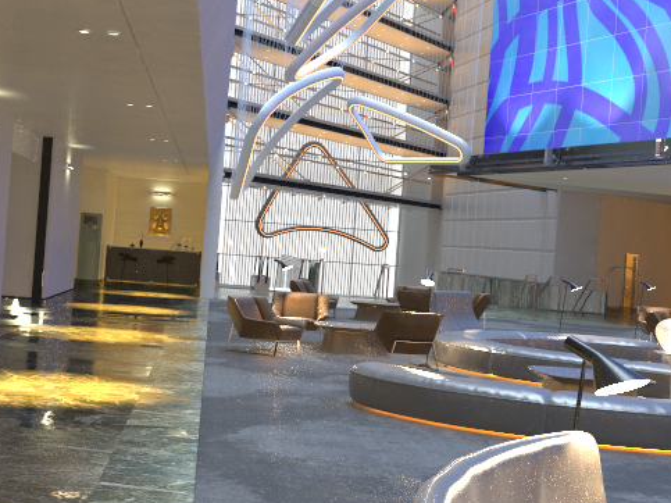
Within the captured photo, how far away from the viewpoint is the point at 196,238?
42.7m

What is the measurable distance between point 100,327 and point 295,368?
534 cm

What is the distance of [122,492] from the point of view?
728cm

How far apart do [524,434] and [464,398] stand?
60 centimetres

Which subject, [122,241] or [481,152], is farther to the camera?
[481,152]

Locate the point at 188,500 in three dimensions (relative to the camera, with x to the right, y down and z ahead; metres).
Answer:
(-0.87, 1.46, 7.20)

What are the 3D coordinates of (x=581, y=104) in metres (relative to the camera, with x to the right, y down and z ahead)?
(7.16, -4.30, 36.69)

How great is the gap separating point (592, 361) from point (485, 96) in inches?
2050

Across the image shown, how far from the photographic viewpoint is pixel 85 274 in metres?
37.5

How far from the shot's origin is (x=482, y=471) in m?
3.39

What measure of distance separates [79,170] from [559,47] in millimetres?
15690

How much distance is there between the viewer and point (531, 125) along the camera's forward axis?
128 ft

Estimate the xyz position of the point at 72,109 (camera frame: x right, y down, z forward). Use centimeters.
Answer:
(-421, -229, 1947)

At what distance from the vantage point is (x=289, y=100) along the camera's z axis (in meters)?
47.5

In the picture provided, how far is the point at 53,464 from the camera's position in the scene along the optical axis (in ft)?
26.0

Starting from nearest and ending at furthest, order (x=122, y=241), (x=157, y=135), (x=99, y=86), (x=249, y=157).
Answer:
(x=99, y=86) < (x=157, y=135) < (x=249, y=157) < (x=122, y=241)

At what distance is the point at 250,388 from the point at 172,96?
5.51m

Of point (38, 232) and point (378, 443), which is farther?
point (38, 232)

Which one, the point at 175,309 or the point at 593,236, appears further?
the point at 593,236

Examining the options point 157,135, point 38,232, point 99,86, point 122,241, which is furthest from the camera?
point 122,241

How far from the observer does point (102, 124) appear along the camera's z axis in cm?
2193

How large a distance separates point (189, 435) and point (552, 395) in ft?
10.7

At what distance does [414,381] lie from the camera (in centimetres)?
1135
